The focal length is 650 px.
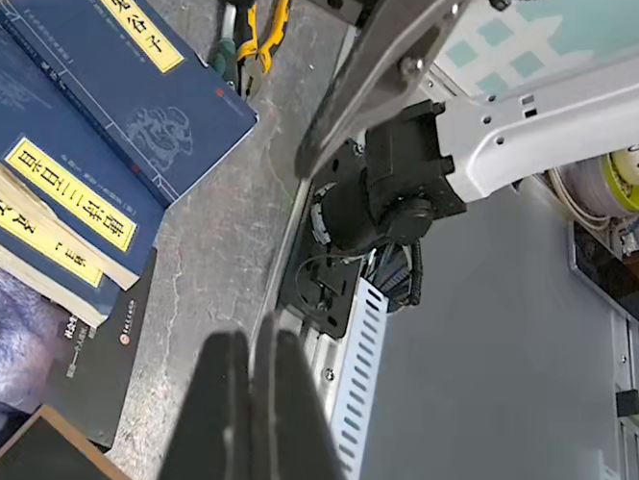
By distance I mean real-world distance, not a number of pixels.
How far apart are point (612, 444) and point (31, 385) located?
693 mm

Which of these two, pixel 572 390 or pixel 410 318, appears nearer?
pixel 410 318

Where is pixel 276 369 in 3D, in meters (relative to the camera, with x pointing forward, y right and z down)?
(0.086, -0.006, 0.016)

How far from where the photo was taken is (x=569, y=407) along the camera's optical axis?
782 millimetres

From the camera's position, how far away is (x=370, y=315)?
0.613 meters

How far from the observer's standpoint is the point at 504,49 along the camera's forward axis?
75.5 centimetres

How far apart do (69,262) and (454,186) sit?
0.872ft

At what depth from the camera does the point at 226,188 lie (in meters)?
0.557

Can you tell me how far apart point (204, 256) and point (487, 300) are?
1.203 ft

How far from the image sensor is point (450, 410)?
25.18 inches

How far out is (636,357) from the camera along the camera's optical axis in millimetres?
922

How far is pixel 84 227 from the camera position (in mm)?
373

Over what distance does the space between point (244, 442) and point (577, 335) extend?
33.69 inches

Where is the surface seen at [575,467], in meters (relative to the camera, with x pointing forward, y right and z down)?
(0.740, 0.264, 0.222)

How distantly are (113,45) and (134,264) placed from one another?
0.151 metres

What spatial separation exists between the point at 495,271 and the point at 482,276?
1.16 inches

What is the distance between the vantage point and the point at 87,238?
373 millimetres

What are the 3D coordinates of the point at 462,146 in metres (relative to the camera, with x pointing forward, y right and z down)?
(0.460, 0.096, -0.062)

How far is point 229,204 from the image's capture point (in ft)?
1.808
